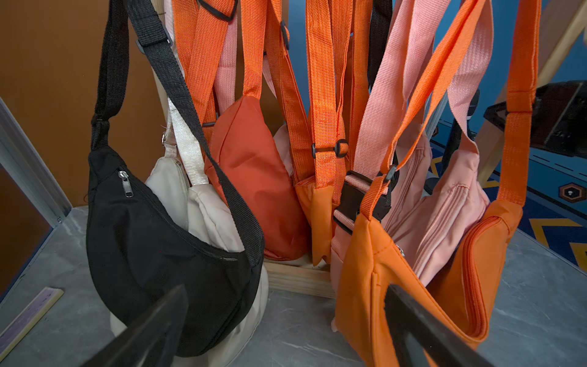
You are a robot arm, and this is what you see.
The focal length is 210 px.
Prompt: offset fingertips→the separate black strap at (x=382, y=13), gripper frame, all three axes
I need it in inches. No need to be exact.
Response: right: 4; up: 5; forward: 8

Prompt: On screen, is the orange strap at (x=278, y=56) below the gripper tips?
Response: no

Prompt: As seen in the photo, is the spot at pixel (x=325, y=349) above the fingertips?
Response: no

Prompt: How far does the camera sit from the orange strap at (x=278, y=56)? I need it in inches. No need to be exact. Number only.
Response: 11

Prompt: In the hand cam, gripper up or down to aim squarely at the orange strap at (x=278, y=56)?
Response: up

